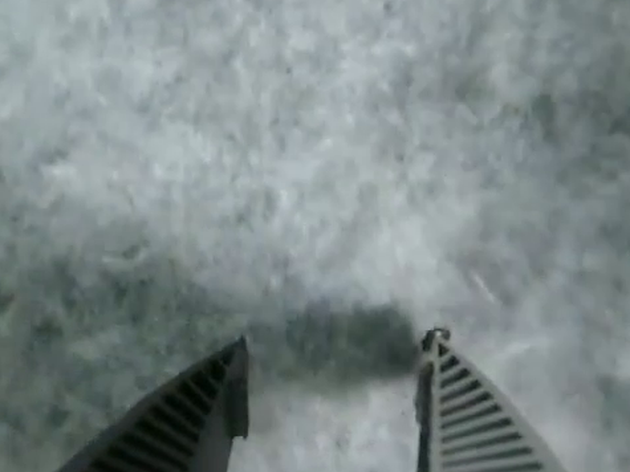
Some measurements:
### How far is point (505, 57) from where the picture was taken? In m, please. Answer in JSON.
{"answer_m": 0.134}

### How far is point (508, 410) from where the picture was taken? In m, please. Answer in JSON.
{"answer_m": 0.100}

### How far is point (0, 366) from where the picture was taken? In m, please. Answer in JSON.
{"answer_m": 0.116}

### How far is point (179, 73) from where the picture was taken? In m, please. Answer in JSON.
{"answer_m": 0.126}

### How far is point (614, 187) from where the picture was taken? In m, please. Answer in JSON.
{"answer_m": 0.134}

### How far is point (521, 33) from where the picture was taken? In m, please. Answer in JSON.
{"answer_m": 0.135}

